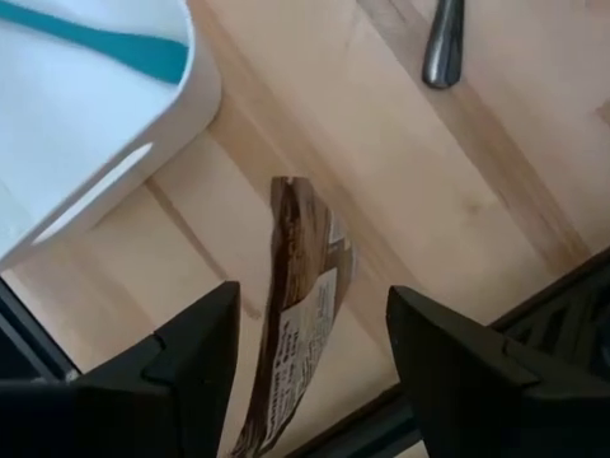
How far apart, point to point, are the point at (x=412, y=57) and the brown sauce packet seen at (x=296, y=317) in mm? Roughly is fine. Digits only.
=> 139
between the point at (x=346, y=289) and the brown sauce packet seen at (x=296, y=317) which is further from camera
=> point at (x=346, y=289)
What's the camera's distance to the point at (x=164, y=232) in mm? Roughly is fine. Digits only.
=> 208
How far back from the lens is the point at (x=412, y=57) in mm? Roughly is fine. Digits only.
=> 194
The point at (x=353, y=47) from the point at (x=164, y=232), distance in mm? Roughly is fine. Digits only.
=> 128
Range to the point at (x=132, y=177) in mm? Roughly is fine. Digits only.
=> 184
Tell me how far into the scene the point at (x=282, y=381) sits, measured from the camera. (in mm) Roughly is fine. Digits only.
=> 113
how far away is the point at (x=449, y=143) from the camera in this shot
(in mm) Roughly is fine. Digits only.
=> 199
